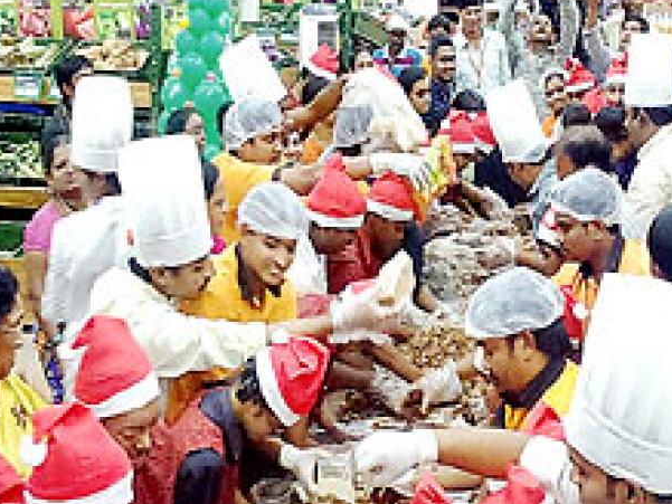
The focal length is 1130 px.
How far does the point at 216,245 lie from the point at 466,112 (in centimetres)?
293

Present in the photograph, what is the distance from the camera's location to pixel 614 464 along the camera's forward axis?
1.60 m

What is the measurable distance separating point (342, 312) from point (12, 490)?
111 centimetres

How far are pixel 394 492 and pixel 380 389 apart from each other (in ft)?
2.91

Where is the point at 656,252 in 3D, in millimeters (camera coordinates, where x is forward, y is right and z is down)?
(2844, 816, 1)

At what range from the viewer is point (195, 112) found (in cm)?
490

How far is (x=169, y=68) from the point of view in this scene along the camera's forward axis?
6186mm

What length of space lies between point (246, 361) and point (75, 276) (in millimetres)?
962

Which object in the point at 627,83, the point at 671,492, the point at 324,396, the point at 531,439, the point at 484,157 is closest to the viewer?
the point at 671,492

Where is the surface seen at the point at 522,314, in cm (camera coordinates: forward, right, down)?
(242, 40, 13)

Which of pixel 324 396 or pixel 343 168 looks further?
pixel 343 168

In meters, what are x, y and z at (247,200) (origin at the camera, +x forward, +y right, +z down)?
(3.05, -0.24, -0.14)

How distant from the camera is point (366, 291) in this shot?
3076mm

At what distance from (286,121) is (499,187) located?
1162 mm

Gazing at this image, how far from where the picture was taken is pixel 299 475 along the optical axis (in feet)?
9.36

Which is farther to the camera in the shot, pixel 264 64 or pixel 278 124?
pixel 264 64

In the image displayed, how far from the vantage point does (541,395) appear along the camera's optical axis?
2.43 metres

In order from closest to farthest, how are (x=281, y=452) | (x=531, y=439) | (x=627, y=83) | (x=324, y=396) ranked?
(x=531, y=439) < (x=281, y=452) < (x=324, y=396) < (x=627, y=83)

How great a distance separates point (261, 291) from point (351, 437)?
0.59 metres

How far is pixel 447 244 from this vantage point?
5.38 m

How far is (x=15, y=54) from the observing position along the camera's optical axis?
6.47m

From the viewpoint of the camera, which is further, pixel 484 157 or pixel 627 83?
pixel 484 157

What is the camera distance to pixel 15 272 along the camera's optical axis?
6198mm
